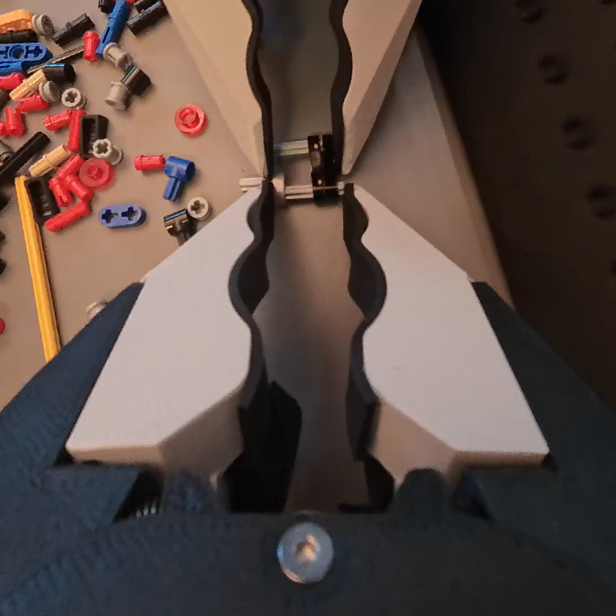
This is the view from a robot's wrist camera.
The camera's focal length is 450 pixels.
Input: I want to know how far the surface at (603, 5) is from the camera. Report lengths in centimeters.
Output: 12.6 cm.
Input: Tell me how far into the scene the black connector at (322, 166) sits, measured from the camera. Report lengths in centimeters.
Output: 14.5 cm.
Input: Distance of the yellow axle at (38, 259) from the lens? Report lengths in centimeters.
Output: 15.5 cm.
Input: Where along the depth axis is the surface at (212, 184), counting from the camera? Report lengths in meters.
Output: 0.155 m.
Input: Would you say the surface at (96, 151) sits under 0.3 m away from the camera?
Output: Yes.
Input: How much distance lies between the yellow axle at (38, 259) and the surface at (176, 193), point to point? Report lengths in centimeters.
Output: 5.3 cm.
